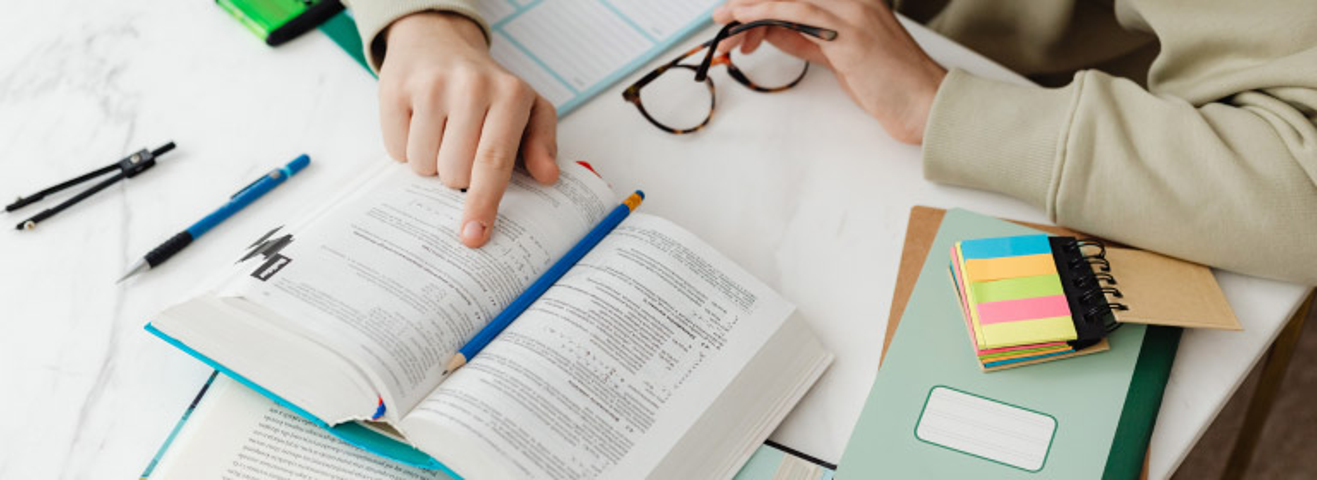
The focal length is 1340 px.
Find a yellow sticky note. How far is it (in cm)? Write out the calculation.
Pixel: (1009, 268)
Edge pixels: (966, 271), (1055, 264)
Span in pixels = √((1055 − 966)² + (271 − 264)²) = 89 px
True span ≈ 5.0 cm
Depth = focal length × true span / span in pixels = 1340 × 5.0 / 89 = 75.3 cm
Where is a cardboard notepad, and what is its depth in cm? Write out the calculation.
Pixel: (1168, 292)
Edge pixels: (1106, 258), (1242, 328)
Span in pixels = √((1242 − 1106)² + (328 − 258)²) = 153 px
True span ≈ 8.5 cm
Depth = focal length × true span / span in pixels = 1340 × 8.5 / 153 = 74.4 cm
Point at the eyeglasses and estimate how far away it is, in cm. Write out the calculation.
Pixel: (698, 102)
Edge pixels: (637, 107), (835, 31)
Span in pixels = √((835 − 637)² + (107 − 31)²) = 212 px
True span ≈ 14.0 cm
Depth = focal length × true span / span in pixels = 1340 × 14.0 / 212 = 88.5 cm
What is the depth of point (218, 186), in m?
0.813
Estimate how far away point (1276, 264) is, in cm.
76.0
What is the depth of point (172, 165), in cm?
82.4
